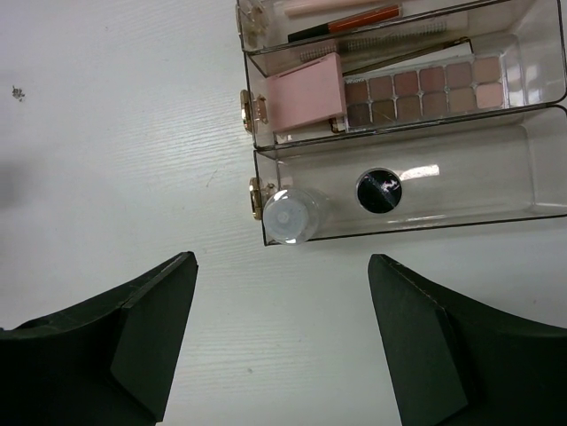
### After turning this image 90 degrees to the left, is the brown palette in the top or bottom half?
Top

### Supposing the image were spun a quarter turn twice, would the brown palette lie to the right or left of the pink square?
Left

